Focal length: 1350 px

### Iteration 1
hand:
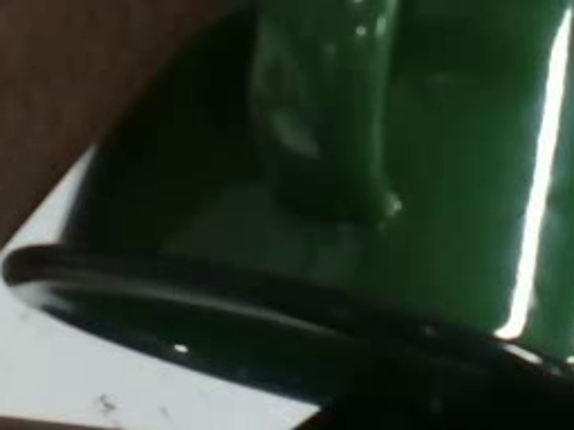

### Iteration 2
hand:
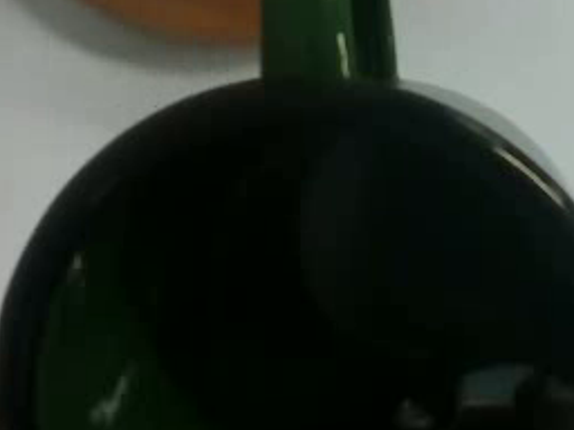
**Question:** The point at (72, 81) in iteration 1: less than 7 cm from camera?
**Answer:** No

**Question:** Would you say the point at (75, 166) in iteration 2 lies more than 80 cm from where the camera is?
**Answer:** No

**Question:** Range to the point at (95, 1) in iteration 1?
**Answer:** The point at (95, 1) in iteration 1 sits 13.0 cm from the camera.

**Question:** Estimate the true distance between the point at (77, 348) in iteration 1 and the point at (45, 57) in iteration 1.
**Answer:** Measured in 3D, the distance from the point at (77, 348) in iteration 1 to the point at (45, 57) in iteration 1 is 30.4 cm.

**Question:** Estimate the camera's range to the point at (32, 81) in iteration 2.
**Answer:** The point at (32, 81) in iteration 2 has a depth from the camera of 43.4 cm.

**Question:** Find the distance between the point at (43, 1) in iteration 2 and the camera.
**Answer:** The estimated depth of the point at (43, 1) in iteration 2 from the camera is 44.0 cm.

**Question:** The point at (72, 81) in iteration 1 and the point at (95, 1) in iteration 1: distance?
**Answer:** The straight-line distance between the point at (72, 81) in iteration 1 and the point at (95, 1) in iteration 1 is 1.1 cm.

